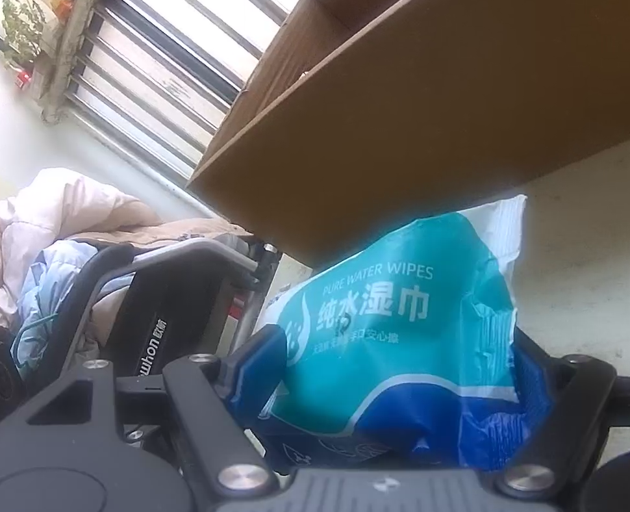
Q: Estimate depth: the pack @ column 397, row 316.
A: 12.0 centimetres
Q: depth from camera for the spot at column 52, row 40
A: 124.6 centimetres
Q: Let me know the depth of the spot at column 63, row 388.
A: 8.3 centimetres
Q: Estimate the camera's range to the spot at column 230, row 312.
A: 77.2 centimetres
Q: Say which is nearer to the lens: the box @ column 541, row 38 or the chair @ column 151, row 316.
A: the box
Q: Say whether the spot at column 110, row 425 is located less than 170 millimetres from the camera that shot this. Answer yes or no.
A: yes
